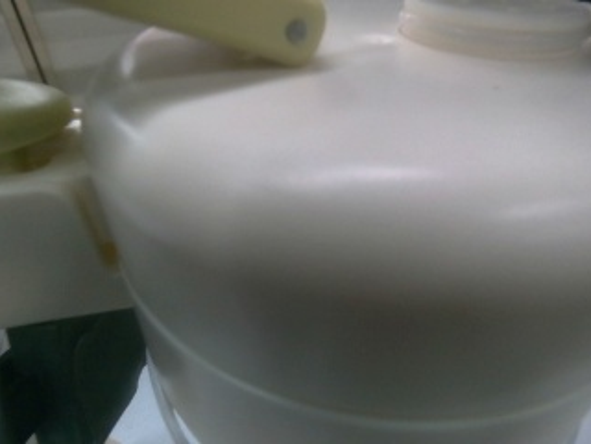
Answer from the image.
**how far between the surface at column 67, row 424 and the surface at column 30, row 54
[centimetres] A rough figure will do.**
It comes to 132 cm.

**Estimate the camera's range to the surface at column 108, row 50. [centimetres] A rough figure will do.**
Roughly 122 cm from the viewpoint.

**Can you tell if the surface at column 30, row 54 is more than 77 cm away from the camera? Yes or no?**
yes

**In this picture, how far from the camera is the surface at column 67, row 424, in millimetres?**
Approximately 65 mm.

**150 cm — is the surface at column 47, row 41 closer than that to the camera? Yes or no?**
yes

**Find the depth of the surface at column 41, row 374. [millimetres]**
Approximately 62 mm.

